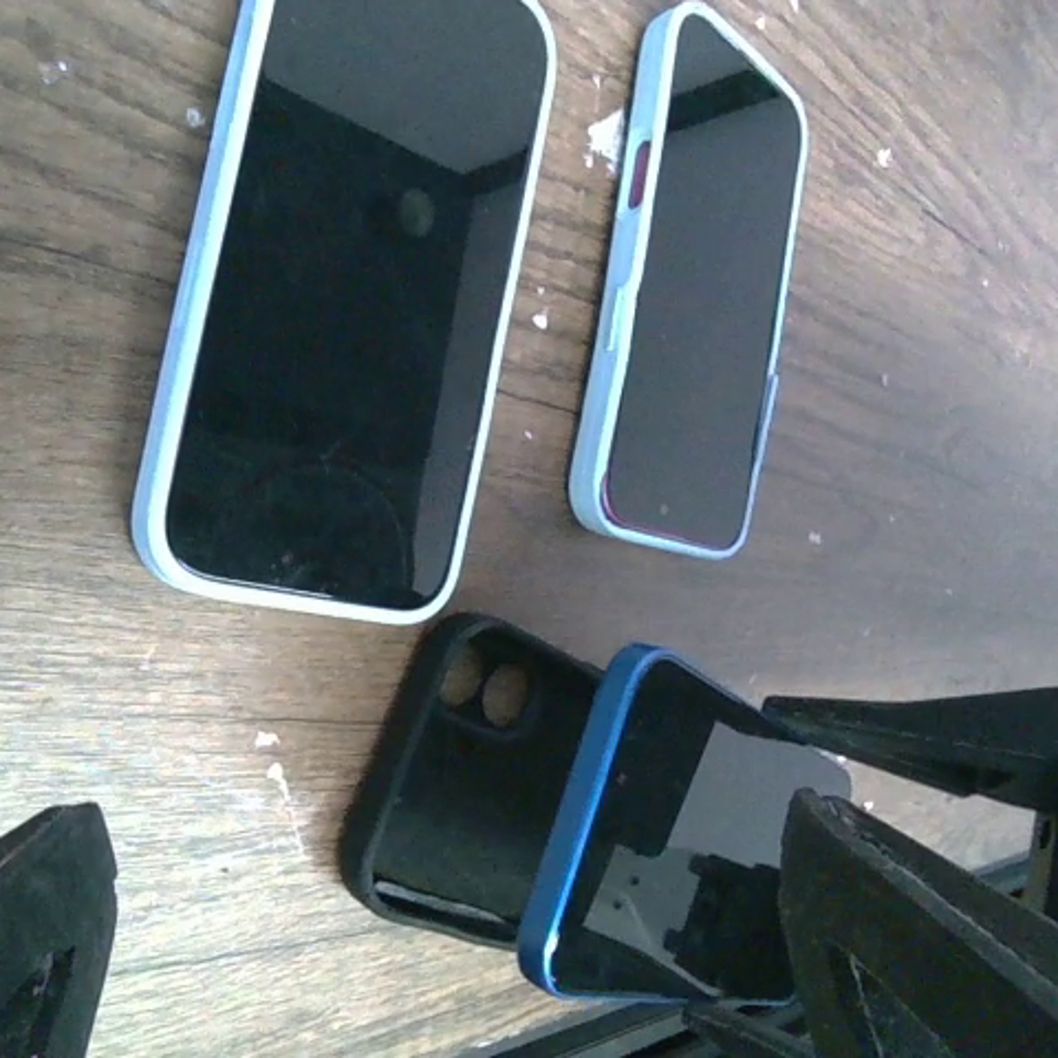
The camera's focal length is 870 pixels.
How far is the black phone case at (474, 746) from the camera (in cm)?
21.0
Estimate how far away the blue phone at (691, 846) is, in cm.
19.3
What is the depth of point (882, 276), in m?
0.340
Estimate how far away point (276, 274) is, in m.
0.170
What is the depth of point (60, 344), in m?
0.157
